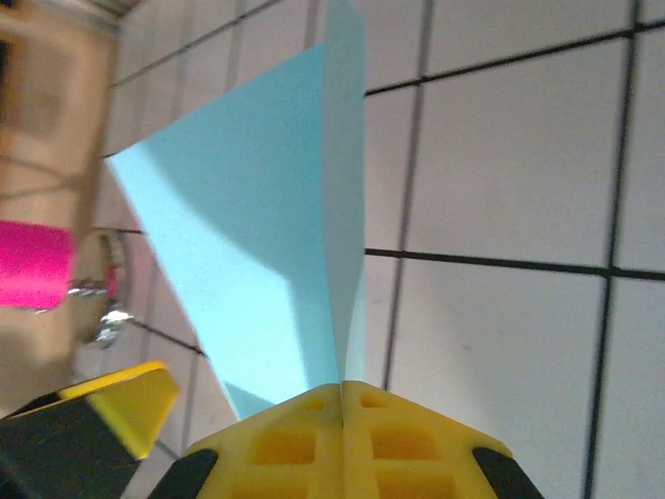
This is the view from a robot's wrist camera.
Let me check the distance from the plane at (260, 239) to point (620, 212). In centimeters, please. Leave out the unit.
14.6
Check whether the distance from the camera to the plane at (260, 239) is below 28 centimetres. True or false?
True.
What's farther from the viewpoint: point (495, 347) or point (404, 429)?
point (495, 347)
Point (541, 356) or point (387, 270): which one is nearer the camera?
point (541, 356)
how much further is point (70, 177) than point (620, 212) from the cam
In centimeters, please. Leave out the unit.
44.4
